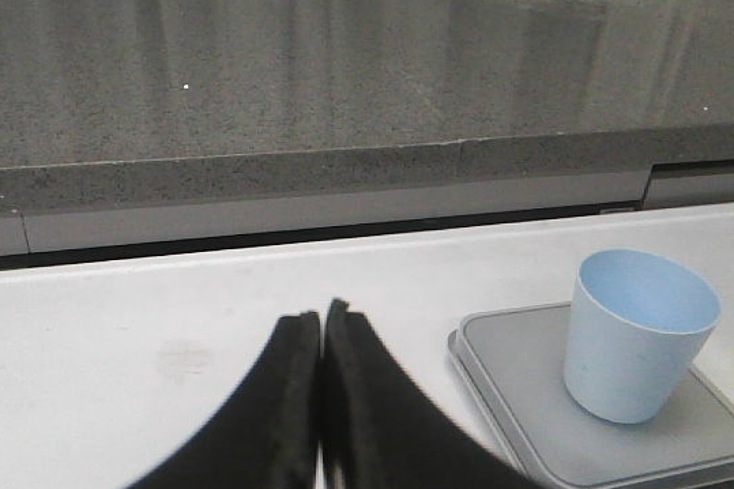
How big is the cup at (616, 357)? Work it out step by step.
Physical size ≈ 10.0 cm
Edges: (589, 411), (666, 258)
Size in the image = √((666 - 589)² + (411 - 258)²) = 171 px
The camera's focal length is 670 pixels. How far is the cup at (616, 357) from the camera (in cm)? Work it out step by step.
Distance = focal length · physical size / size in the image = 670 · 10.0 / 171 = 39.2 cm
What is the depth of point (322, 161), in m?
0.563
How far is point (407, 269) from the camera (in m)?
0.583
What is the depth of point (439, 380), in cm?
47.1
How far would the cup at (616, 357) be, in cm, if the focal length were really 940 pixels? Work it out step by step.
Distance = focal length · physical size / size in the image = 940 · 10.0 / 171 = 55.0 cm
